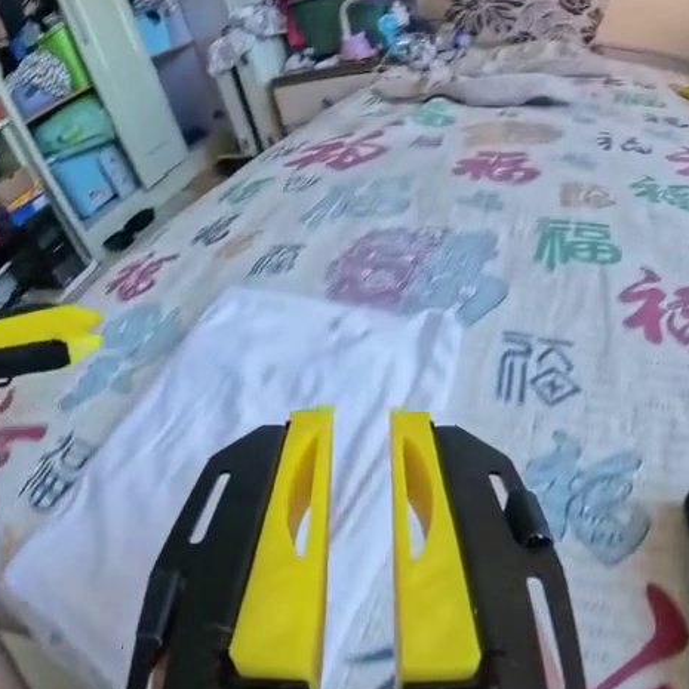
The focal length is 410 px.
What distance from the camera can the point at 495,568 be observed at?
6.6 cm

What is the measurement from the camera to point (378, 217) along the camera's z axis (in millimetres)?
498

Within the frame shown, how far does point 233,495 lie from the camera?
0.278ft

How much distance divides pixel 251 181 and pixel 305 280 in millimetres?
397

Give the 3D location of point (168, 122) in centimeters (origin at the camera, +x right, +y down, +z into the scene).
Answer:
(-96.5, -125.8, 207.1)

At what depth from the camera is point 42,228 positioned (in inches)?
62.20

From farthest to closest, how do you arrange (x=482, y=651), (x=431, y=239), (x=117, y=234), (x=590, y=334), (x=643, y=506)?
1. (x=117, y=234)
2. (x=431, y=239)
3. (x=590, y=334)
4. (x=643, y=506)
5. (x=482, y=651)

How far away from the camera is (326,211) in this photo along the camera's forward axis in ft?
1.774

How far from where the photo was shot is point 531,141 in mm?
608

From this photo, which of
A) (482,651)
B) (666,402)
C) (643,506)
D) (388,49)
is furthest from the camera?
(388,49)

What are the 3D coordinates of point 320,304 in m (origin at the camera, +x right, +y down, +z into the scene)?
(-0.022, -0.038, 0.393)

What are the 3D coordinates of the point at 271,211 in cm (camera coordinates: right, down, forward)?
(-10.4, -19.3, 58.7)

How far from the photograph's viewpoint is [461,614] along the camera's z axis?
5.8cm

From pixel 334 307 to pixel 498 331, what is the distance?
15.0cm

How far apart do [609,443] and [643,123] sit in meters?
0.783

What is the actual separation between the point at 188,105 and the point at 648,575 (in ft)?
9.618

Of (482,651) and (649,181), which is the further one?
(649,181)

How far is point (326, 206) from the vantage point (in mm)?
551

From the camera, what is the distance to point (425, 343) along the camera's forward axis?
328mm

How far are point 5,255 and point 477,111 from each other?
2.199 m

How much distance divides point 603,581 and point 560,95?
972mm

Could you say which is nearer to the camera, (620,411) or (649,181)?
(620,411)

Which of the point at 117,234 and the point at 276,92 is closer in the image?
the point at 276,92
